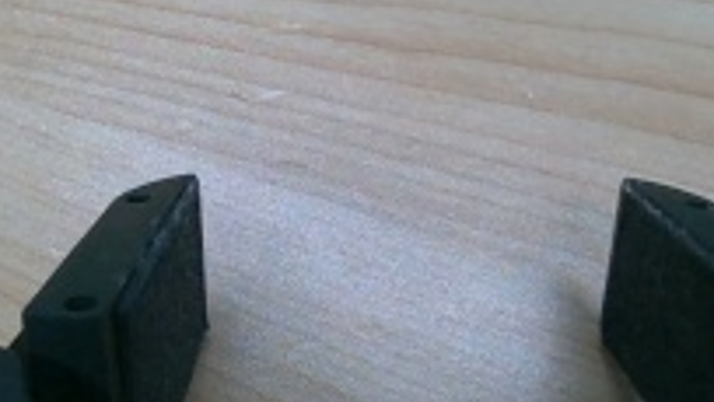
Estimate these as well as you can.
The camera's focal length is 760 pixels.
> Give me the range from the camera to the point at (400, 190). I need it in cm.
11.8 cm.
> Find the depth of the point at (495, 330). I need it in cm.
10.7 cm.
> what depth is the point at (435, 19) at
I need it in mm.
135 mm.
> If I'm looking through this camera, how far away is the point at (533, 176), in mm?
119 mm.
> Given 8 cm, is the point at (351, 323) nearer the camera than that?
No.
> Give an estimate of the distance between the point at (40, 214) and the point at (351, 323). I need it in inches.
2.0 in.
